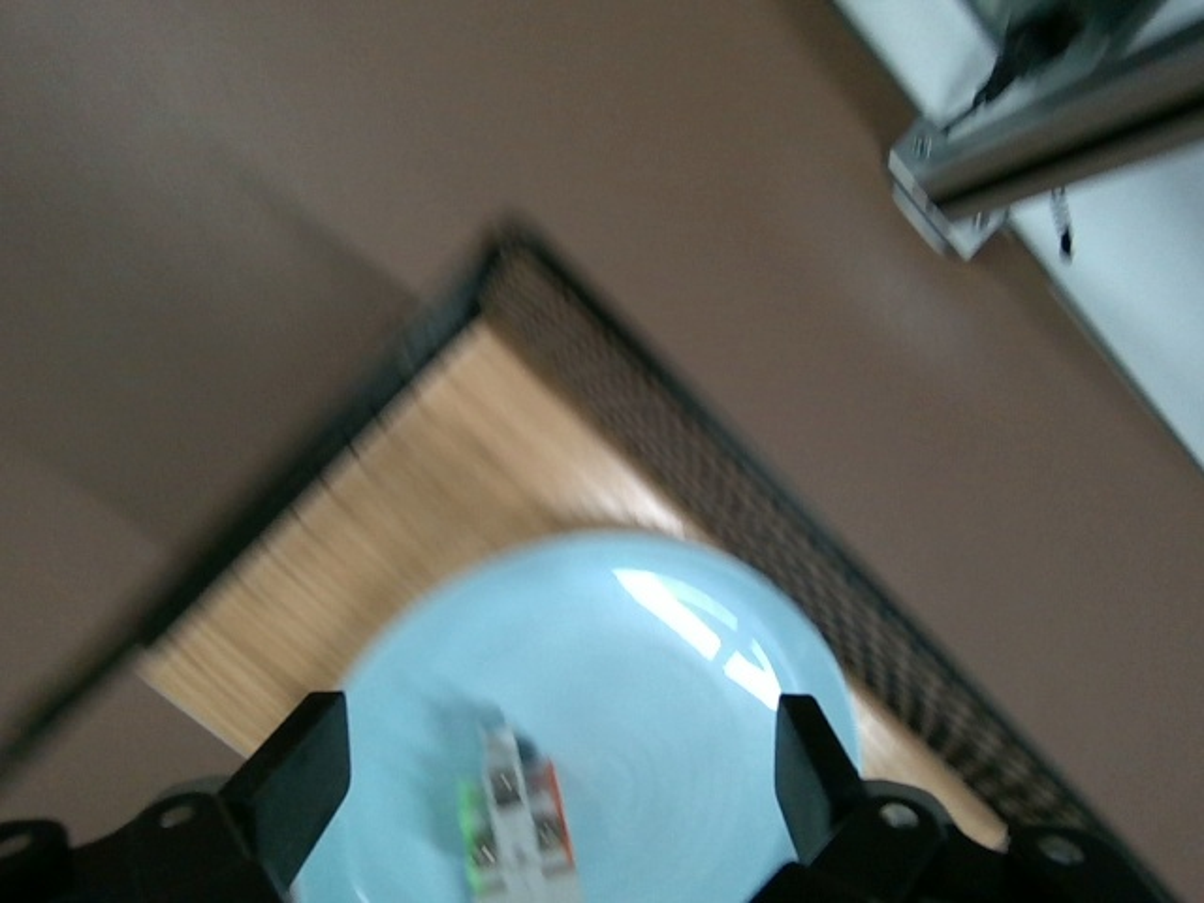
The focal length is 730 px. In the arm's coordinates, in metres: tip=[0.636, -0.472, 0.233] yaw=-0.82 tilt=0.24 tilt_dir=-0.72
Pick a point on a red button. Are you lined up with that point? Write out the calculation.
Red button: at (548, 806)
Spot straight below the gripper: (521, 638)
Error right in the picture ≈ 0.008 m
Error up in the picture ≈ -0.056 m
Picture right, in the arm's axes = (cos(yaw), sin(yaw)) = (cos(-0.82), sin(-0.82)) = (0.682, -0.731)
Picture up, in the arm's axes = (-sin(yaw), cos(yaw)) = (0.731, 0.682)
Move = error right * picture right + error up * picture up = 0.008 * (0.682, -0.731) + (-0.056) * (0.731, 0.682) = (-0.035, -0.044) m
Target = tip + move = (0.636, -0.472) + (-0.035, -0.044) = (0.601, -0.516) m
Length of the move = sqrt((-0.035)^2 + (-0.044)^2) = 0.056 m
Lined up (within 0.02 m)? 0.056 >= 0.02, so no
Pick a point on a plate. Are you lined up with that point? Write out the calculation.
Plate: at (640, 680)
Spot straight below the gripper: (521, 638)
Error right in the picture ≈ 0.040 m
Error up in the picture ≈ -0.018 m
Picture right, in the arm's axes = (cos(yaw), sin(yaw)) = (cos(-0.82), sin(-0.82)) = (0.682, -0.731)
Picture up, in the arm's axes = (-sin(yaw), cos(yaw)) = (0.731, 0.682)
Move = error right * picture right + error up * picture up = 0.040 * (0.682, -0.731) + (-0.018) * (0.731, 0.682) = (0.014, -0.042) m
Target = tip + move = (0.636, -0.472) + (0.014, -0.042) = (0.650, -0.514) m
Length of the move = sqrt(0.014^2 + (-0.042)^2) = 0.044 m
Lined up (within 0.02 m)? 0.044 >= 0.02, so no
